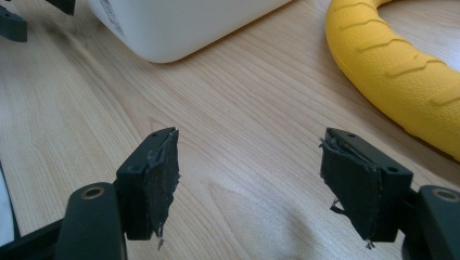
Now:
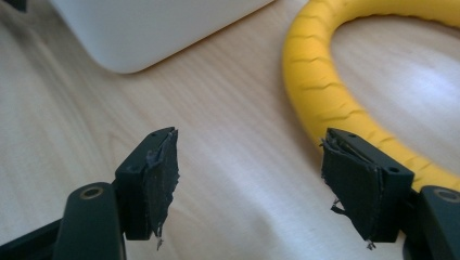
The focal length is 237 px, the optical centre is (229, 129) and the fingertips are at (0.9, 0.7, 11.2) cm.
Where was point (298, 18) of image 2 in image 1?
out of view
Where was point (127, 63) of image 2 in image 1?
[165, 53]
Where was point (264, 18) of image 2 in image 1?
[296, 10]
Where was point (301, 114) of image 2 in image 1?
[356, 85]
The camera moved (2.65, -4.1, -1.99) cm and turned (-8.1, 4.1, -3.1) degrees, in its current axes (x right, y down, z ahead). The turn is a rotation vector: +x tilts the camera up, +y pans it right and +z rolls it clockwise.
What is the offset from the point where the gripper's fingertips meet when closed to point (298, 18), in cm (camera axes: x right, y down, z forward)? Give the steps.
In image 1: out of view, so can't triangulate
Depth by eye ≈ 21.1 cm
Right of the camera = (x - centre x) * depth / focal length = (298 - 229) * 21.1 / 237 = 6.1 cm
Down from the camera = (y - centre y) * depth / focal length = (18 - 129) * 21.1 / 237 = -9.9 cm
From the fingertips = (right, down, depth) - fingertips = (6.1, -9.9, 21.1) - (0.9, 0.7, 11.2) = (5.2, -10.6, 9.9) cm
If I closed now, would that point be between the fingertips? no
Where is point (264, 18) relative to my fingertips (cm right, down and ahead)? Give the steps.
In image 1: (296, 10)
Lens distortion: small
Without the rotation = (296, 10) rotated by (8.1, -4.1, 3.1) degrees = (291, -29)
Shift in y = -29 - 18 = -47 px
Pixels from centre = -29 - 129 = -158 px
Depth = (focal length * move down - pixels from centre * move ahead) / shift = (237 * (-4.1) - (-158) * (-1.99)) / (-47) = (-971.7 - 314.42) / (-47) = -1286.12 / (-47) = 27.4 cm
Right of the camera = (x - centre x) * depth / focal length = (264 - 229) * 27.4 / 237 = 4.0 cm
Down from the camera = (y - centre y) * depth / focal length = (18 - 129) * 27.4 / 237 = -12.8 cm
From the fingertips = (right, down, depth) - fingertips = (4.0, -12.8, 27.4) - (0.9, 0.7, 11.2) = (3.1, -13.5, 16.2) cm
If I closed now, would that point be between the fingertips? no
